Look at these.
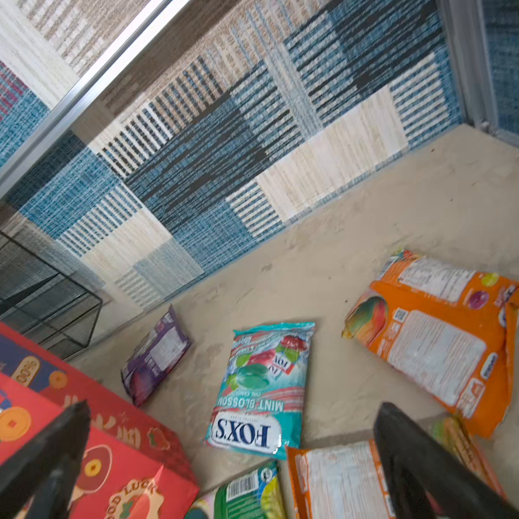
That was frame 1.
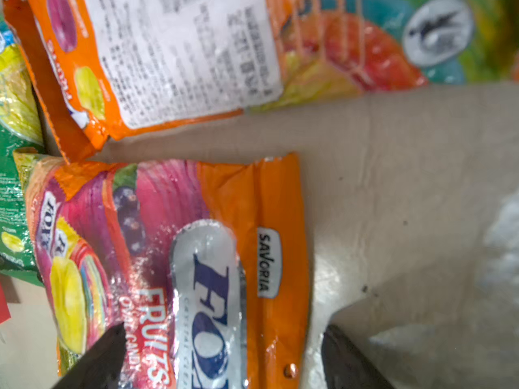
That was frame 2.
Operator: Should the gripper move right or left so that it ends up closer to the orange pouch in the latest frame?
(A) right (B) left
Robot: B
